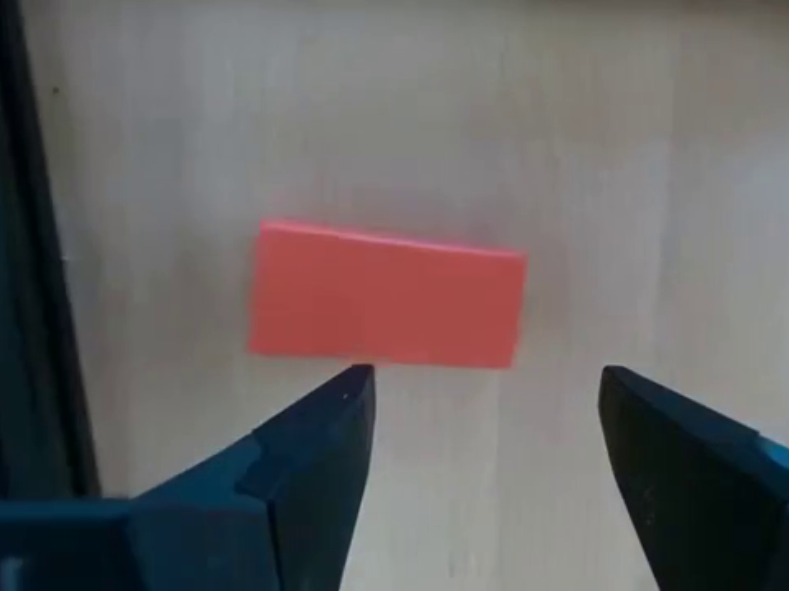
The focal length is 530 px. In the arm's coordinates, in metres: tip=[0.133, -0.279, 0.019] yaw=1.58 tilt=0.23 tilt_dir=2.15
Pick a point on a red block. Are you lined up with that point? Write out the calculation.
Red block: at (387, 296)
Where the gripper would land: (472, 355)
Error right in the picture ≈ -0.019 m
Error up in the picture ≈ 0.015 m
Picture right, in the arm's axes = (cos(yaw), sin(yaw)) = (cos(1.58), sin(1.58)) = (-0.009, 1.000)
Picture up, in the arm's axes = (-sin(yaw), cos(yaw)) = (-1.000, -0.009)
Move = error right * picture right + error up * picture up = -0.019 * (-0.009, 1.000) + 0.015 * (-1.000, -0.009) = (-0.015, -0.019) m
Goal = tip + move = (0.133, -0.279) + (-0.015, -0.019) = (0.118, -0.298) m
Distance to move = sqrt((-0.015)^2 + (-0.019)^2) = 0.024 m
Lined up (within 0.02 m)? 0.024 >= 0.02, so no
